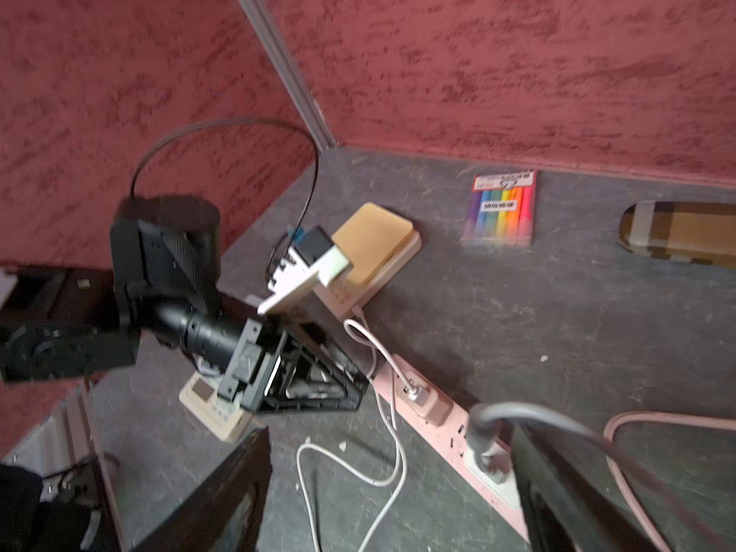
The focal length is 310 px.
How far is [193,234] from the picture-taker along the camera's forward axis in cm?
24.4

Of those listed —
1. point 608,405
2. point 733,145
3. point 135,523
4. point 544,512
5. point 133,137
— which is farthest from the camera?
point 133,137

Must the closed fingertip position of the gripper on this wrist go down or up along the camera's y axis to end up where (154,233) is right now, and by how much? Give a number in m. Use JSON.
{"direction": "up", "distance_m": 0.078}

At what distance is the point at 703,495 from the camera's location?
222 millimetres

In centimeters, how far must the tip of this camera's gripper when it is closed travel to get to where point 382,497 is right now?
27.0

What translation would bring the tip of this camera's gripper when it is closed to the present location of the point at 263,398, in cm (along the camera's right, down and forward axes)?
(-8.5, 3.7, 14.5)

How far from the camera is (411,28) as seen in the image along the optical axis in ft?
1.573

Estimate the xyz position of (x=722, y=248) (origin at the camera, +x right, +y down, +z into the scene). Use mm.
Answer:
(347, -25, 280)

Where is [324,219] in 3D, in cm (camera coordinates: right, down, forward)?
(-8.7, -10.9, 64.4)

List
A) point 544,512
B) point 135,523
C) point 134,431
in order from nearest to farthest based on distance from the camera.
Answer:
point 544,512 → point 135,523 → point 134,431

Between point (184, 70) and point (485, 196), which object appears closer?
point (485, 196)

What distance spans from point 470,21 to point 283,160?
53.2 cm

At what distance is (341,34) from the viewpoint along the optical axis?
1.901 ft

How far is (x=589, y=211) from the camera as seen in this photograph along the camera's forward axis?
0.398m

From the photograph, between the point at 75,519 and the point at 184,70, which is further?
the point at 184,70

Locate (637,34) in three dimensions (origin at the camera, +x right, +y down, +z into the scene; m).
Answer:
(0.296, -0.246, 0.316)

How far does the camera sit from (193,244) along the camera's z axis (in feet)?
0.812

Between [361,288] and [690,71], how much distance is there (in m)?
0.448

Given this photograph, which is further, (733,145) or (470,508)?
(733,145)

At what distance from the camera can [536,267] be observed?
0.386 m

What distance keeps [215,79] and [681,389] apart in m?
0.851

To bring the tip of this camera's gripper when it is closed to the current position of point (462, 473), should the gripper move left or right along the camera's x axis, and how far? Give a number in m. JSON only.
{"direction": "right", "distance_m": 0.080}

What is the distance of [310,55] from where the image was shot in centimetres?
67.2

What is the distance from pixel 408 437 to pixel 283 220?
52.0 centimetres

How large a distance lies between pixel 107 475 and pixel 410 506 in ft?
1.530

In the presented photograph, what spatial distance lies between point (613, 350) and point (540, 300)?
8.6cm

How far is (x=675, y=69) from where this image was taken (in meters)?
0.316
